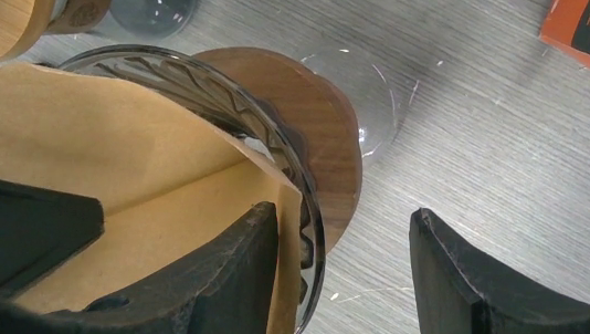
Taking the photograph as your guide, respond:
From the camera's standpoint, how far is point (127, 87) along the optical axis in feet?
0.450

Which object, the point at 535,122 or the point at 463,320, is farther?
the point at 535,122

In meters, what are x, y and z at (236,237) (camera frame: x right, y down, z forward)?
(-0.013, 0.016, 0.114)

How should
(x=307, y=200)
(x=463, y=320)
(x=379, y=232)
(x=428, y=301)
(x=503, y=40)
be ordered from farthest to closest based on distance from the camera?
(x=379, y=232)
(x=503, y=40)
(x=307, y=200)
(x=428, y=301)
(x=463, y=320)

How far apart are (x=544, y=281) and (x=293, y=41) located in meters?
0.239

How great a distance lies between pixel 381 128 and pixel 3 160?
22.8 centimetres

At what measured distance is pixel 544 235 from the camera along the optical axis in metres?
0.304

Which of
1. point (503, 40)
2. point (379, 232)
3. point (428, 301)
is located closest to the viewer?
point (428, 301)

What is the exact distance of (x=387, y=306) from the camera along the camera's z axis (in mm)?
363

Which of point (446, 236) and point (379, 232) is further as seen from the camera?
point (379, 232)

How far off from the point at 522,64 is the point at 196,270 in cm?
25.7

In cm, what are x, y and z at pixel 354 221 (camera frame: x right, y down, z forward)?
(4.5, 4.0, 35.1)

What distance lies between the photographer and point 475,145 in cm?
30.3

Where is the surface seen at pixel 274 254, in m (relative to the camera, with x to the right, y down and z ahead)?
(-0.005, 0.025, 0.139)

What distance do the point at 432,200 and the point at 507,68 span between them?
102mm

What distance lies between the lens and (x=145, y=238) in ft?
0.550

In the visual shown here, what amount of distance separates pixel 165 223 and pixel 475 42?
0.710ft

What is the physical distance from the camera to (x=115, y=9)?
36.9 centimetres

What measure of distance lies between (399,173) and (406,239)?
0.051m

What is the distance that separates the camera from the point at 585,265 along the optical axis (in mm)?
299

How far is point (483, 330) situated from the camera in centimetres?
6.4

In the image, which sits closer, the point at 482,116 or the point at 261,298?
the point at 261,298

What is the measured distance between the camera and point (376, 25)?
304 mm
